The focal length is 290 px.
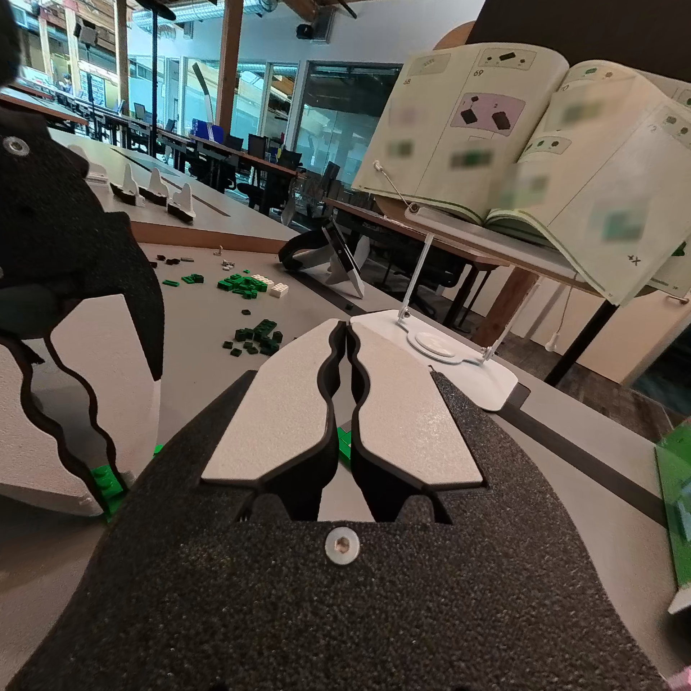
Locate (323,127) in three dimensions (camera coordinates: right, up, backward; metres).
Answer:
(-0.371, 3.711, -4.945)

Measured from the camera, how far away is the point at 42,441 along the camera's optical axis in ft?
0.35

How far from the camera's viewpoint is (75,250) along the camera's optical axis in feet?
0.35

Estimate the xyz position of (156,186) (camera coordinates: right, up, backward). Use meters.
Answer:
(-0.367, 0.307, -0.561)

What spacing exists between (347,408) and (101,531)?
0.17 metres

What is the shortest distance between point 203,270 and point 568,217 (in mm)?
438

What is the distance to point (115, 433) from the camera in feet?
0.40

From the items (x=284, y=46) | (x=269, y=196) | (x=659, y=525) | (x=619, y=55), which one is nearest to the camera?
(x=659, y=525)

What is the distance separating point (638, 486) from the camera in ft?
0.94

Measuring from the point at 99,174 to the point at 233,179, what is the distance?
4.12 metres

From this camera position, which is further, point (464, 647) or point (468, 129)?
point (468, 129)

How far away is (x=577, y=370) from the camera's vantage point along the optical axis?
2.94 meters

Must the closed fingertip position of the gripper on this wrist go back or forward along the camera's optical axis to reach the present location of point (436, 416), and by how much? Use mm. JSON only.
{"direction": "back", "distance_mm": 64}

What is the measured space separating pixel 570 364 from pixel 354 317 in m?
1.26

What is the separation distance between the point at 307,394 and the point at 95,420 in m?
0.10

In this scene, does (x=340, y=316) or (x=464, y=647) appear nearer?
(x=464, y=647)

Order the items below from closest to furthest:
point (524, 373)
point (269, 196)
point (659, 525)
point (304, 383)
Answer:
point (304, 383), point (659, 525), point (524, 373), point (269, 196)

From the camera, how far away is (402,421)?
7.8 cm

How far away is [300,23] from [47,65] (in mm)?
4072

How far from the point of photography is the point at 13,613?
4.03 inches

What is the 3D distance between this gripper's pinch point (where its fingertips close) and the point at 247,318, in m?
0.23

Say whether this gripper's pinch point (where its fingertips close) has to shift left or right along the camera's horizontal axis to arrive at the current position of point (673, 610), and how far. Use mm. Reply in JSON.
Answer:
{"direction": "right", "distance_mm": 185}

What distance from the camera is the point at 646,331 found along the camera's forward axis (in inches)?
108.02

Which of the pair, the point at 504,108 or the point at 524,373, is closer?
the point at 504,108

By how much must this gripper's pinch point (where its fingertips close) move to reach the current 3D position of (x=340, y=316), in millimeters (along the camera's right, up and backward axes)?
(-8, 34, -289)

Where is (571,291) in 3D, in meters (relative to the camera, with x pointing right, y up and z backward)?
(2.333, 0.559, -2.994)

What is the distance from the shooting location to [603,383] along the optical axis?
9.211 feet
